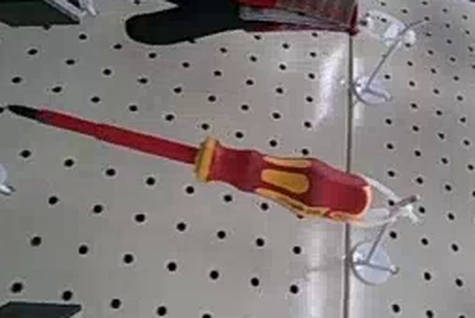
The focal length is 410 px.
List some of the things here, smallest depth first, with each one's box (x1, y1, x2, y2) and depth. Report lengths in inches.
red yellow screwdriver: [9, 105, 372, 222]; 8.7 in
white plastic hook: [349, 177, 419, 284]; 12.5 in
white plastic hook: [353, 11, 426, 105]; 16.0 in

